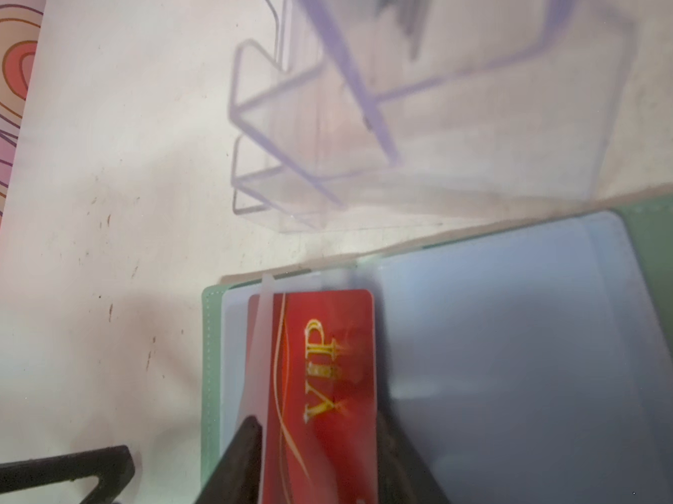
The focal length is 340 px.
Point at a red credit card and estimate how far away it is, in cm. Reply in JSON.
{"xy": [318, 500], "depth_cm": 8.9}
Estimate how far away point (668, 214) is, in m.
0.07
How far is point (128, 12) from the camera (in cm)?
28.4
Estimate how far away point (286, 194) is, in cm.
14.4
